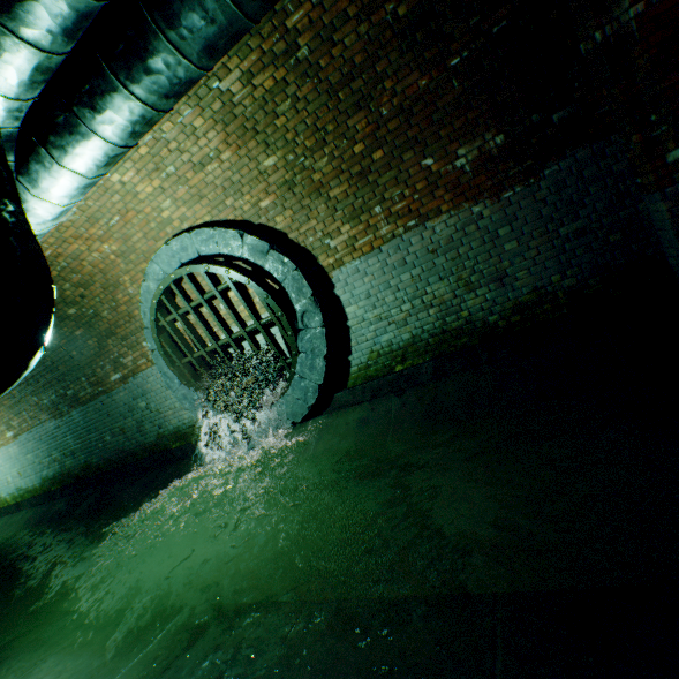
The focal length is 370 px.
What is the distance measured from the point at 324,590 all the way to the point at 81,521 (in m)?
7.12

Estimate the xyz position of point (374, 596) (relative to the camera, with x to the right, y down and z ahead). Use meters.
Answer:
(0.23, 1.71, 2.45)

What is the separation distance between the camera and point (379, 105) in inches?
165

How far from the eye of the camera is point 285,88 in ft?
13.4

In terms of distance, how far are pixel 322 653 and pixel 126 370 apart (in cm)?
682

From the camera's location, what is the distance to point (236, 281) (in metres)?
5.24

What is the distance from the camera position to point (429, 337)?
493 cm

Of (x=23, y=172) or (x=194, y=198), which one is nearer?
(x=23, y=172)

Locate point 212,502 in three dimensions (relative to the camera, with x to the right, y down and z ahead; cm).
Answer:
(-179, 229, 516)

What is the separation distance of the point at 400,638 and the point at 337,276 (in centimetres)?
409

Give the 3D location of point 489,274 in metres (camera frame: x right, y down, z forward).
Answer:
(1.80, -0.78, 4.48)

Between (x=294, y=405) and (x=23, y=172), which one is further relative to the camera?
(x=294, y=405)

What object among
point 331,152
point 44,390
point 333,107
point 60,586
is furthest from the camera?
point 44,390

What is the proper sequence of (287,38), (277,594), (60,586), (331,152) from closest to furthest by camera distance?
(277,594) < (287,38) < (331,152) < (60,586)

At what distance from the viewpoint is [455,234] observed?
4.50 meters

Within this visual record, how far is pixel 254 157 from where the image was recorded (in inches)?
184

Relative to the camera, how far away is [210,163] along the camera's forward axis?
15.5 ft

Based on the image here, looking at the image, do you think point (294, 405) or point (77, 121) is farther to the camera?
point (294, 405)

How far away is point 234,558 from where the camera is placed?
3.69 m

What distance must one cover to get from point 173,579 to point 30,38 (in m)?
4.69

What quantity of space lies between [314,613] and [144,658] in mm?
1329

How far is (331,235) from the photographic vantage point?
504 cm

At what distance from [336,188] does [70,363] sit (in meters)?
6.89
